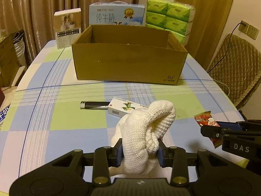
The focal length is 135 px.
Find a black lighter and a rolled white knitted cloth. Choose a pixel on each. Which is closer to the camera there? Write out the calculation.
Black lighter: pixel (94, 104), depth ≈ 33.0 cm
Rolled white knitted cloth: pixel (144, 136), depth ≈ 12.3 cm
Compare the depths: 12.3 < 33.0
Closer to the camera: rolled white knitted cloth
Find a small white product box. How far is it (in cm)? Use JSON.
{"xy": [67, 27], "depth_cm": 47.0}
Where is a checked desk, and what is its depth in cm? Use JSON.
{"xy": [54, 136], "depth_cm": 25.8}
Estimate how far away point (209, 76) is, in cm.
53.6
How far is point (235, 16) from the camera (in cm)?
64.4
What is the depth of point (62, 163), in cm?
7.6
